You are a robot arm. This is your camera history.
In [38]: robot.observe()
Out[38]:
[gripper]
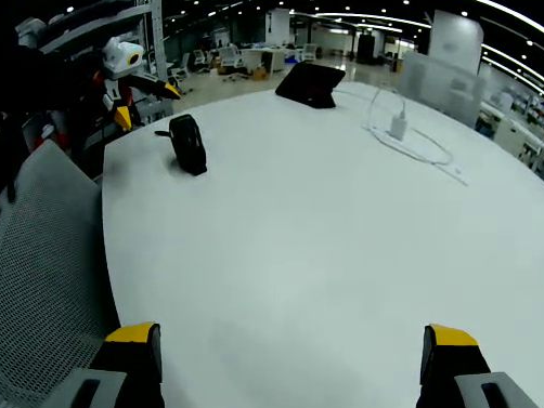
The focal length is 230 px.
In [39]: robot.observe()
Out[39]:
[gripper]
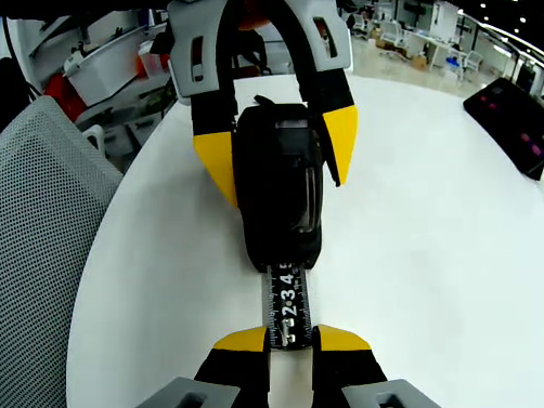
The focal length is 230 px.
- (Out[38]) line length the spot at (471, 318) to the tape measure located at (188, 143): 47.1 centimetres
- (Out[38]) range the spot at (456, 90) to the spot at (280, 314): 128.4 centimetres
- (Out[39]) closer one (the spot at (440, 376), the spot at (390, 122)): the spot at (440, 376)
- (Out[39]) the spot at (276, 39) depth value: 97.4 centimetres
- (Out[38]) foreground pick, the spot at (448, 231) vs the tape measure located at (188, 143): the spot at (448, 231)
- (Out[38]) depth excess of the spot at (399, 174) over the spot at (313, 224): 7.7 centimetres
